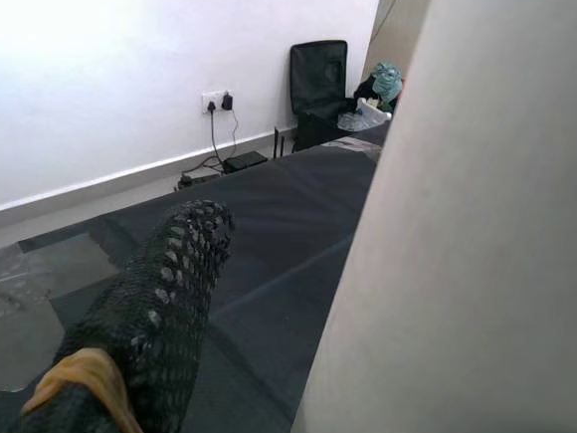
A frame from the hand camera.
farther one between the spot at (121,293) and the spot at (94,285): the spot at (94,285)
lens-to-spot at (480,312) distance: 61 mm
the spot at (325,210) behind the leg at pixel (469,229) (depth): 349 mm
lens-to-spot at (190,310) distance: 71 mm
the spot at (451,208) depth: 61 mm
the leg at pixel (469,229) ↔ the spot at (190,310) distance: 48 mm
the spot at (121,293) to the spot at (451,208) straight line: 53 mm
